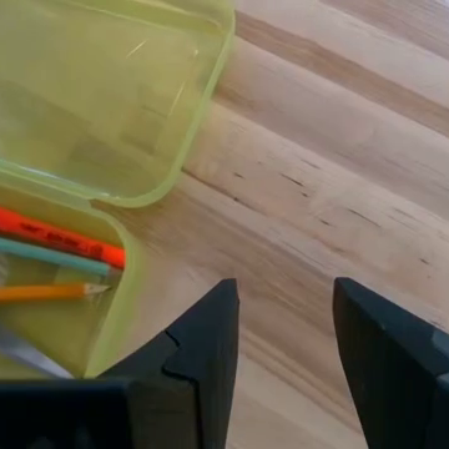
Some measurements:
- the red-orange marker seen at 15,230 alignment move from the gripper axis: left by 15 centimeters, then down by 3 centimeters
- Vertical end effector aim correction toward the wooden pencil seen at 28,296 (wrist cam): down
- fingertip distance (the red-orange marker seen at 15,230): 19 centimeters
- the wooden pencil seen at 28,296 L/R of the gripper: left
